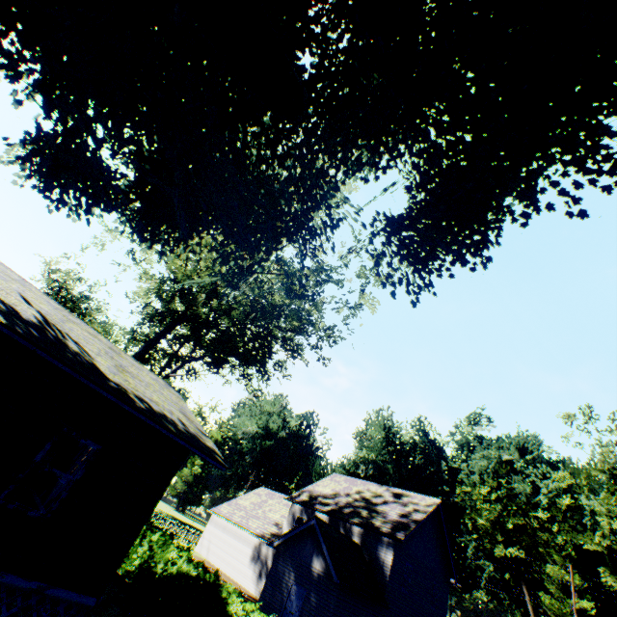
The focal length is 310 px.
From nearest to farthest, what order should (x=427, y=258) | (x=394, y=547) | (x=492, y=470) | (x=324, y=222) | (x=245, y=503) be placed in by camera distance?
(x=427, y=258) < (x=324, y=222) < (x=394, y=547) < (x=245, y=503) < (x=492, y=470)

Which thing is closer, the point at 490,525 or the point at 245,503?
the point at 245,503

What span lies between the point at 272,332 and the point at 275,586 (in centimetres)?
1645

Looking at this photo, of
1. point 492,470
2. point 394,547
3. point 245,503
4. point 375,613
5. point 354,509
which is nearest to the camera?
point 375,613

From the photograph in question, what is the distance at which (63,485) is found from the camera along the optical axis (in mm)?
12117

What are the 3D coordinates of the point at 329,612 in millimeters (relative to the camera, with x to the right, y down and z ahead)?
(1083, 15898, 16125)

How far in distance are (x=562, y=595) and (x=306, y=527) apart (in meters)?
41.4

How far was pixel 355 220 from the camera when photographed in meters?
13.6

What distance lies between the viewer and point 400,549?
21.4 meters

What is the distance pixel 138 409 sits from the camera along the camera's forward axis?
6.95 meters

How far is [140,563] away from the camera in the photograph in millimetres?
12891

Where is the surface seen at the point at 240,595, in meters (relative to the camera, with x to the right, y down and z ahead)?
(-2.31, 9.75, 10.48)

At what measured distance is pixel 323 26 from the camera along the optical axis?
9094 millimetres

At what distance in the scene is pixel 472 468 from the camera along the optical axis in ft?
196

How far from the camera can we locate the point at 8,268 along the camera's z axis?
407 inches

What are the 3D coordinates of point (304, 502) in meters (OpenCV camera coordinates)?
(-0.38, 16.91, 26.86)

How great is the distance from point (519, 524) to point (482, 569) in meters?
9.07

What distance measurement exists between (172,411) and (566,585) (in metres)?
55.8

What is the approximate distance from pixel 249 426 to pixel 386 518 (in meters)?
58.1

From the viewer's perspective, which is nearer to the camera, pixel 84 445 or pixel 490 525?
pixel 84 445

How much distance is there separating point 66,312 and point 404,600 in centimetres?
2646

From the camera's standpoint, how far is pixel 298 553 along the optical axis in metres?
19.2
